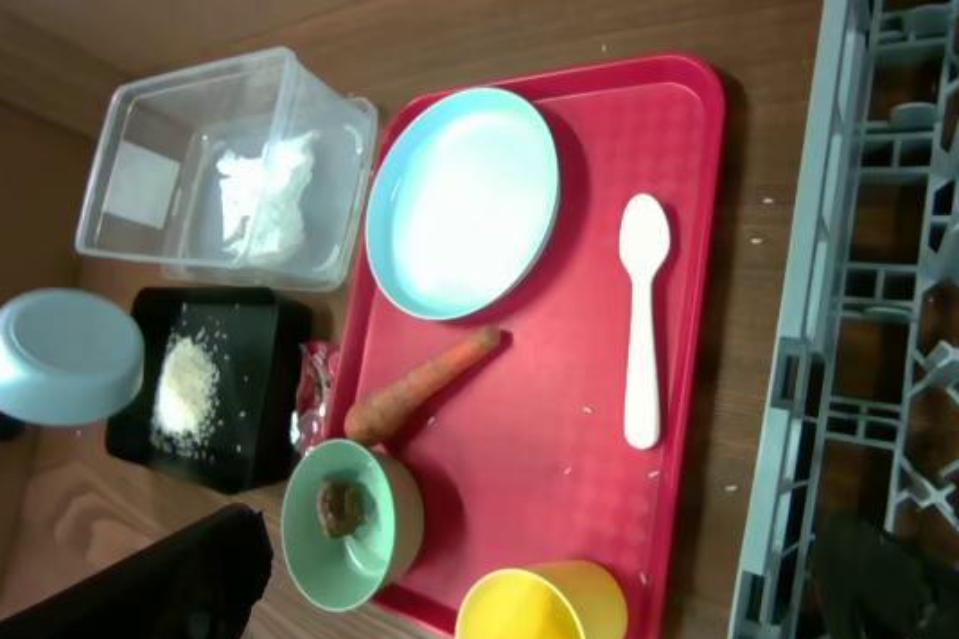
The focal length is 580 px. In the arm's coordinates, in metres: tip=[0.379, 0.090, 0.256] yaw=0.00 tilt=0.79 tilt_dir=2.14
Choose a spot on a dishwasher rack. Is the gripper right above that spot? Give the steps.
Dishwasher rack: pixel (931, 144)
Going straight down, the gripper lands at: (765, 475)
Offset right in the picture ≈ 0.095 m
Offset up in the picture ≈ 0.167 m
Picture right, in the arm's axes = (cos(yaw), sin(yaw)) = (cos(0.00), sin(0.00)) = (1.000, 0.000)
Picture up, in the arm's axes = (-sin(yaw), cos(yaw)) = (0.000, 1.000)
Move = offset right * picture right + offset up * picture up = 0.095 * (1.000, 0.000) + 0.167 * (0.000, 1.000) = (0.095, 0.167) m
Goal = tip + move = (0.379, 0.090) + (0.095, 0.167) = (0.474, 0.257) m
Length of the move = sqrt(0.095^2 + 0.167^2) = 0.192 m
Lined up (within 0.02 m)? 0.192 >= 0.02, so no
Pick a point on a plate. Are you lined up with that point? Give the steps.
Plate: pixel (464, 194)
Going straight down, the gripper lands at: (765, 475)
Offset right in the picture ≈ -0.212 m
Offset up in the picture ≈ 0.212 m
Picture right, in the arm's axes = (cos(yaw), sin(yaw)) = (cos(0.00), sin(0.00)) = (1.000, 0.000)
Picture up, in the arm's axes = (-sin(yaw), cos(yaw)) = (0.000, 1.000)
Move = offset right * picture right + offset up * picture up = -0.212 * (1.000, 0.000) + 0.212 * (0.000, 1.000) = (-0.212, 0.212) m
Goal = tip + move = (0.379, 0.090) + (-0.212, 0.212) = (0.167, 0.302) m
Length of the move = sqrt((-0.212)^2 + 0.212^2) = 0.300 m
Lined up (within 0.02 m)? 0.300 >= 0.02, so no
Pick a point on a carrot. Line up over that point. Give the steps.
Carrot: pixel (376, 415)
Going straight down, the gripper lands at: (765, 475)
Offset right in the picture ≈ -0.267 m
Offset up in the picture ≈ 0.037 m
Picture right, in the arm's axes = (cos(yaw), sin(yaw)) = (cos(0.00), sin(0.00)) = (1.000, 0.000)
Picture up, in the arm's axes = (-sin(yaw), cos(yaw)) = (0.000, 1.000)
Move = offset right * picture right + offset up * picture up = -0.267 * (1.000, 0.000) + 0.037 * (0.000, 1.000) = (-0.267, 0.037) m
Goal = tip + move = (0.379, 0.090) + (-0.267, 0.037) = (0.112, 0.127) m
Length of the move = sqrt((-0.267)^2 + 0.037^2) = 0.270 m
Lined up already (within 0.02 m)? 0.270 >= 0.02, so no
